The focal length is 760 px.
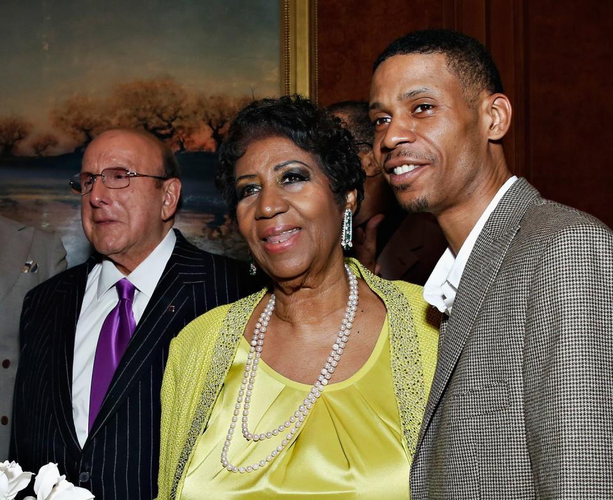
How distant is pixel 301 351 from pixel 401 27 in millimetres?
2670

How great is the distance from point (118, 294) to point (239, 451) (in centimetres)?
96

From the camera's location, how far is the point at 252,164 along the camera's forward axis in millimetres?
2348

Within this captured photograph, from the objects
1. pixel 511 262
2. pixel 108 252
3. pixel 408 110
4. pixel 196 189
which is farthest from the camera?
pixel 196 189

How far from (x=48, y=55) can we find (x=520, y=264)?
11.0 feet

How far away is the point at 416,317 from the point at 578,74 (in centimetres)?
282

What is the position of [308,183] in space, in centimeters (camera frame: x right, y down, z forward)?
(1, -20, 233)

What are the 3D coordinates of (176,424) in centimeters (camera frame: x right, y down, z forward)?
(-40, 54, 237)

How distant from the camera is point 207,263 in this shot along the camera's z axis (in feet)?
9.58

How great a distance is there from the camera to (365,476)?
2053 millimetres

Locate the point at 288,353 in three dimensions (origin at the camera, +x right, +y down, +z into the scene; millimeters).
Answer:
(-54, 317, 2338)

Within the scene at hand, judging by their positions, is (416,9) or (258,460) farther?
(416,9)

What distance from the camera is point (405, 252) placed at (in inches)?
132

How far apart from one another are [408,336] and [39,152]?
266 centimetres

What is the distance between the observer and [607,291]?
1.41 meters

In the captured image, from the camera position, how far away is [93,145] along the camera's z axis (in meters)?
3.12

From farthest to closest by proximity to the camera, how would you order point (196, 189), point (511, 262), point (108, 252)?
point (196, 189)
point (108, 252)
point (511, 262)

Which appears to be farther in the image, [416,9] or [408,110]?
[416,9]

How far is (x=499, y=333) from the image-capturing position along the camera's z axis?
163 cm

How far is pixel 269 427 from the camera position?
2.23 metres

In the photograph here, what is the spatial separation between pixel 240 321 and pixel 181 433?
1.28ft

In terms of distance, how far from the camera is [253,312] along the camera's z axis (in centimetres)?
250
